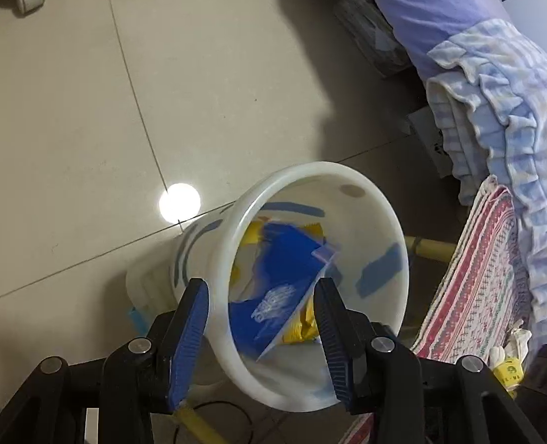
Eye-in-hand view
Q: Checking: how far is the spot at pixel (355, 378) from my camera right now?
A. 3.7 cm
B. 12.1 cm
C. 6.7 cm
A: C
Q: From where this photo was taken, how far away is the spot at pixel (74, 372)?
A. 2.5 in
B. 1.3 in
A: A
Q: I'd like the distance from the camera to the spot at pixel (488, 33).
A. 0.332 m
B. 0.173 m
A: A
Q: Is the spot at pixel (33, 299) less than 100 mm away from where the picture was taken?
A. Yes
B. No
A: B
